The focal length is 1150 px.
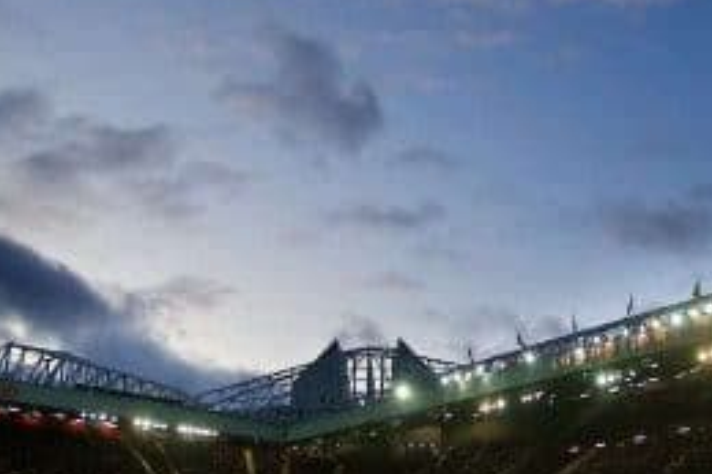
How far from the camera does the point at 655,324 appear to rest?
65541mm

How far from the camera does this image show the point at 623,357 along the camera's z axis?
67.4m

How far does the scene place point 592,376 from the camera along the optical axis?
75.0m

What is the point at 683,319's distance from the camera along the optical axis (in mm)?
64469

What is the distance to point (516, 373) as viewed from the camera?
74252 mm

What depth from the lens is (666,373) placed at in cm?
7699

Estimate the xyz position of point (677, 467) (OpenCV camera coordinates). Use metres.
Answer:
(21.71, 15.52, 76.54)

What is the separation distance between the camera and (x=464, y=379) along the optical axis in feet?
256

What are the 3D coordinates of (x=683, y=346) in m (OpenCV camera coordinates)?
(18.72, 6.28, 64.70)

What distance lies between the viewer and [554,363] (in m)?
71.8

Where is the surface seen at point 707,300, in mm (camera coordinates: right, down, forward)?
(19561, 3522, 62722)

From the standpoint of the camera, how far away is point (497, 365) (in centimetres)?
7572
